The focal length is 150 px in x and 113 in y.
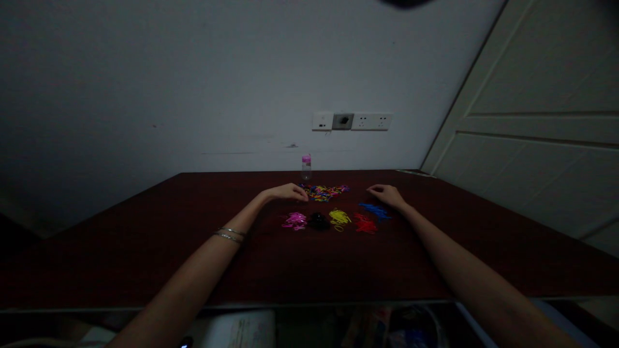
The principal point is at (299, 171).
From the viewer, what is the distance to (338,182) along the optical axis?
2.672 ft

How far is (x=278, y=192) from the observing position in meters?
0.377

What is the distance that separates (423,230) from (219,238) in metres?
0.408

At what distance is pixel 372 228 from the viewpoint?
365 millimetres

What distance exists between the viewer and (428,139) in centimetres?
69.0

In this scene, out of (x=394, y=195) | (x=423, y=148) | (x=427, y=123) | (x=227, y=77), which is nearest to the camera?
(x=394, y=195)

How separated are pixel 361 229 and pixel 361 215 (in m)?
0.055

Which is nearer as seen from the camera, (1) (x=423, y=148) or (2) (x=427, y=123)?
(2) (x=427, y=123)

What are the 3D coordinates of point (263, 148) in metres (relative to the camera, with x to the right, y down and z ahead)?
(-0.171, -0.143, 0.701)

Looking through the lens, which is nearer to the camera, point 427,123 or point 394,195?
point 394,195

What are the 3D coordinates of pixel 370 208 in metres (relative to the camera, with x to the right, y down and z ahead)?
(0.208, 0.140, 0.439)

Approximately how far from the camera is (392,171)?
76.2 centimetres

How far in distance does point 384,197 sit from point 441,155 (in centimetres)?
49.9

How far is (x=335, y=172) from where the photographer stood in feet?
2.739

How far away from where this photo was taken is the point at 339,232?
36.4 centimetres

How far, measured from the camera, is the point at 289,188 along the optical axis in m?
0.407

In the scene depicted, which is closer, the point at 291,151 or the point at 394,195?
the point at 394,195

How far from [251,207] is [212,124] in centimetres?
54.6

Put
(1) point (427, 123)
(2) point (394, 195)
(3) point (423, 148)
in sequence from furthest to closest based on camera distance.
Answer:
1. (3) point (423, 148)
2. (1) point (427, 123)
3. (2) point (394, 195)

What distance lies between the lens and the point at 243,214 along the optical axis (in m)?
0.314

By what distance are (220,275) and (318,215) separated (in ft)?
0.833

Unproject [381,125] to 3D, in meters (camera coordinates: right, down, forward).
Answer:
(0.353, -0.268, 0.647)

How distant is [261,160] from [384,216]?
57.5cm
